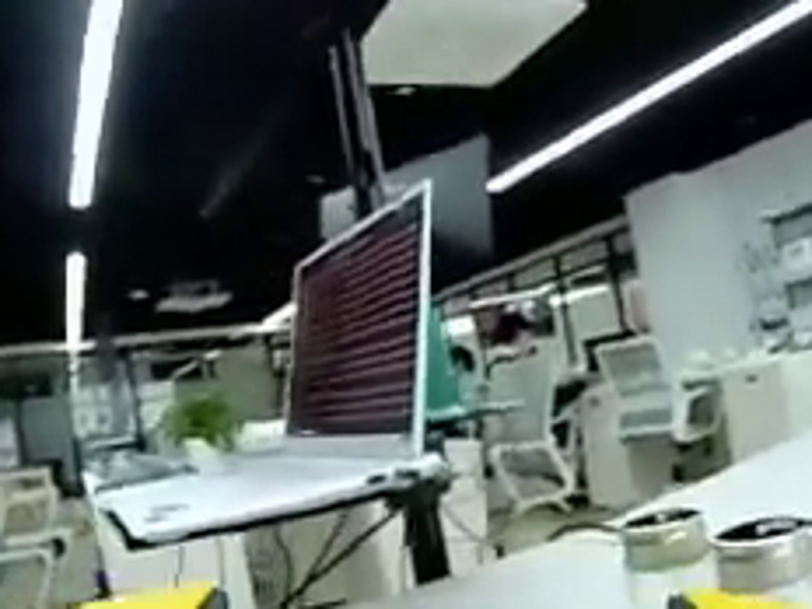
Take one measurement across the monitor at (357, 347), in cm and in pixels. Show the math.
Actual size: about 22.7 cm
Opposite edges: (354, 440), (362, 223)
Size in the image = sqrt((362 - 354)^2 + (440 - 223)^2) = 217 px
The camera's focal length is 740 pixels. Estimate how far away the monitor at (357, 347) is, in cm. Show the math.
Depth = focal length * actual size / size in the image = 740 * 22.7 / 217 = 77.4 cm
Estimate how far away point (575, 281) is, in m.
5.74
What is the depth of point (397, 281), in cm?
68.5
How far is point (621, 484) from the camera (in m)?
3.92
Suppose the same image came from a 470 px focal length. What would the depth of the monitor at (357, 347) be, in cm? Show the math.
Depth = focal length * actual size / size in the image = 470 * 22.7 / 217 = 49.2 cm
